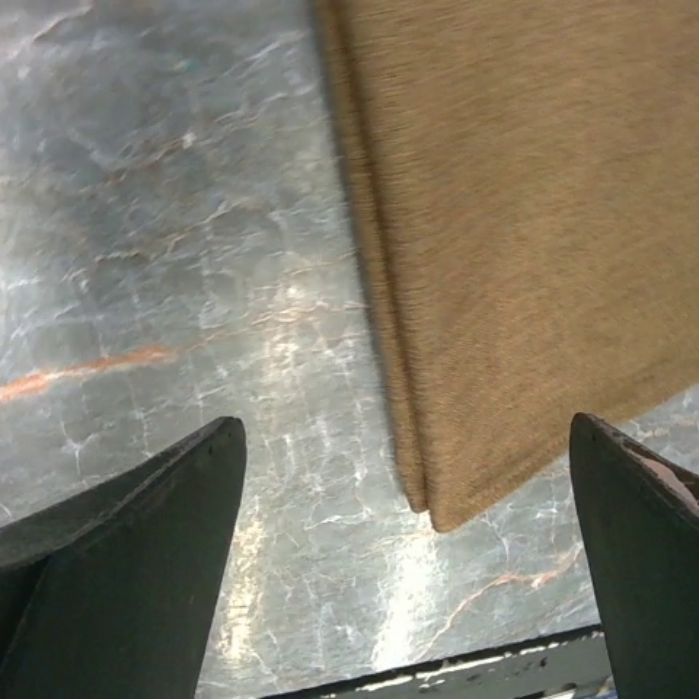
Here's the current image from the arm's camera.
Is the gripper lined up with the plain brown soft-cloth napkin near x=609, y=149 to within 4 centimeters? Reply YES or NO.
Answer:
NO
